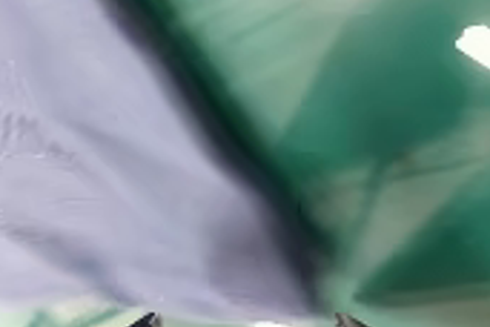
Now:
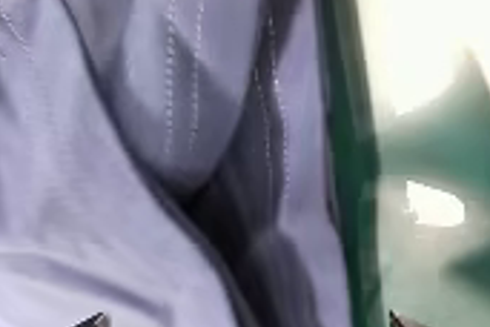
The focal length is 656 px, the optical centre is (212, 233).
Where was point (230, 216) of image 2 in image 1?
out of view
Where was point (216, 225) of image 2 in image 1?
out of view
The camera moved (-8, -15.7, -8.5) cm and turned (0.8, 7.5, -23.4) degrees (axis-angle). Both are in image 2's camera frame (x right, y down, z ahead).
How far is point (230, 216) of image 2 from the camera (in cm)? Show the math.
Same point in image 1: out of view, so can't triangulate
Depth ≈ 23.5 cm
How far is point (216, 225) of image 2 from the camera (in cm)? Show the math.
Same point in image 1: out of view, so can't triangulate
Depth ≈ 24.2 cm
